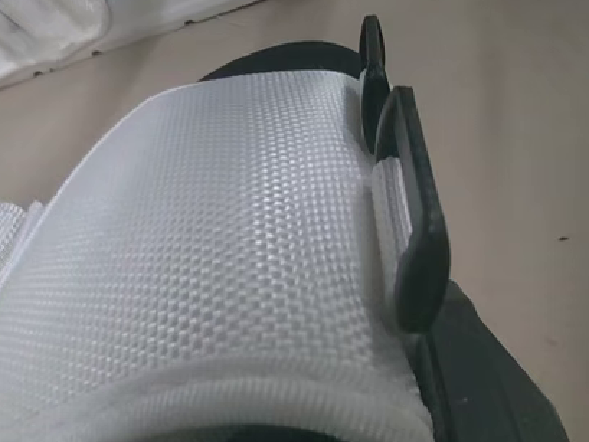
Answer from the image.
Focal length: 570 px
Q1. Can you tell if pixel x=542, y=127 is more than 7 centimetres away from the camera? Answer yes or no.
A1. Yes

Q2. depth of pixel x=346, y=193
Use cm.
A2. About 8 centimetres

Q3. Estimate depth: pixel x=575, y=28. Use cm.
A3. About 18 centimetres

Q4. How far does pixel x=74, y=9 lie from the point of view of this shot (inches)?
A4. About 11 inches

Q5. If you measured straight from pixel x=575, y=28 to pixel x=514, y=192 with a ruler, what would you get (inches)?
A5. About 3 inches

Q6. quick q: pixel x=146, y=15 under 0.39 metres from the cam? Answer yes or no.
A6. Yes

